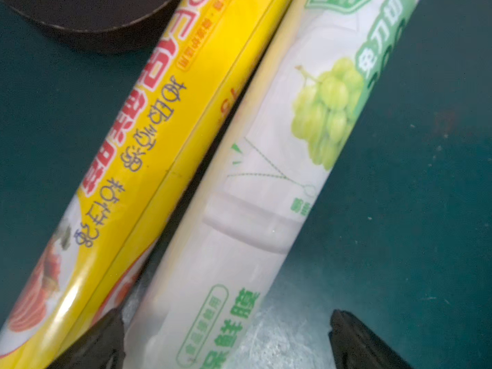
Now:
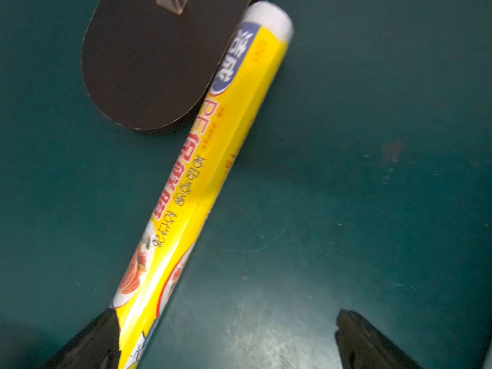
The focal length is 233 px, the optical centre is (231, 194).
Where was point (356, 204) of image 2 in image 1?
[393, 191]
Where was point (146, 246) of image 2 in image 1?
[62, 245]
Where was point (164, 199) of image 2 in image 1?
[104, 157]
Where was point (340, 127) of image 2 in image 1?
[383, 79]
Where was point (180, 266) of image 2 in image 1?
[128, 280]
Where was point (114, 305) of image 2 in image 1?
out of view
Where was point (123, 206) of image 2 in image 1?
[29, 170]
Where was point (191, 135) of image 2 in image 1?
[162, 43]
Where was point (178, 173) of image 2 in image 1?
[132, 110]
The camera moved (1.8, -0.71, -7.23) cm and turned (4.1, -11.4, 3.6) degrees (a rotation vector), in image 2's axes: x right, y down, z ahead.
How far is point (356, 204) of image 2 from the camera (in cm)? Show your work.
Same point in image 1: (393, 191)
Lens distortion: small
Without the rotation = (393, 191) rotated by (-4.1, 11.4, -3.6) degrees = (474, 195)
Shift in x = 474 − 356 = 118 px
Pixels from centre = 474 − 231 = 243 px
Depth = (focal length × move right − pixels from centre × move ahead) / shift = (233 × 1.8 − 243 × (-7.23)) / 118 = (419.4 − (-1756.89)) / 118 = 2176.29 / 118 = 18.4 cm
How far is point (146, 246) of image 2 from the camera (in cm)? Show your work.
Same point in image 1: (62, 245)
Lens distortion: small
Without the rotation = (62, 245) rotated by (-4.1, 11.4, -3.6) degrees = (126, 264)
Shift in x = 126 − 146 = -20 px
Pixels from centre = 126 − 231 = -105 px
Depth = (focal length × move right − pixels from centre × move ahead) / shift = (233 × 1.8 − (-105) × (-7.23)) / (-20) = (419.4 − 759.15) / (-20) = -339.75 / (-20) = 17.0 cm
